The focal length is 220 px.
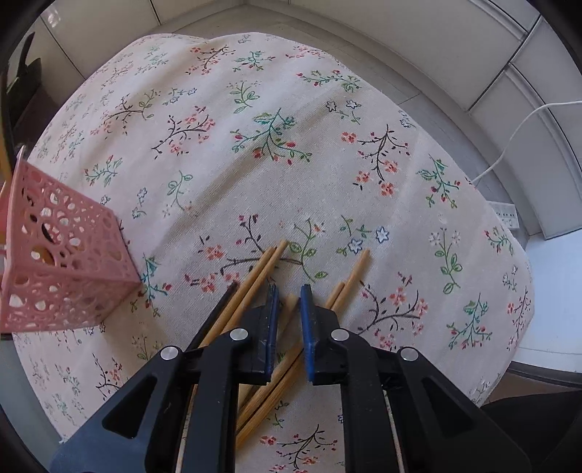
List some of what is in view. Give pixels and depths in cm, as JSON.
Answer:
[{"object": "floral tablecloth", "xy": [255, 153], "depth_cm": 13.8}]

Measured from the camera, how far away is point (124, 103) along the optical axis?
0.15 meters

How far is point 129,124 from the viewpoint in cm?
14.9

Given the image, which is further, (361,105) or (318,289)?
(361,105)

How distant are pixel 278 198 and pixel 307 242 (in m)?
0.03

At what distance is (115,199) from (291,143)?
0.14 meters

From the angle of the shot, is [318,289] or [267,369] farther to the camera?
[318,289]

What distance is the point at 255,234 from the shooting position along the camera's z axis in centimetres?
12.9

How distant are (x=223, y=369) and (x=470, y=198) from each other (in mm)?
194

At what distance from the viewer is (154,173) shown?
0.14 m

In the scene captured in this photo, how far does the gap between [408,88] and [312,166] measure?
2.051 feet

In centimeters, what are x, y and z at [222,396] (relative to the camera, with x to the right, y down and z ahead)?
(-1.9, 4.4, 4.8)

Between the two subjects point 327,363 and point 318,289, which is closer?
point 327,363

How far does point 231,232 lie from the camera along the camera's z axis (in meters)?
0.13

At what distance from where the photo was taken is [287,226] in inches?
5.14

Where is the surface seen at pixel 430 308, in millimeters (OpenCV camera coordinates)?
(91, 46, 121)

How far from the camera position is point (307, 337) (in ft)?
0.27

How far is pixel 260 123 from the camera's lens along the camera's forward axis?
0.14 metres
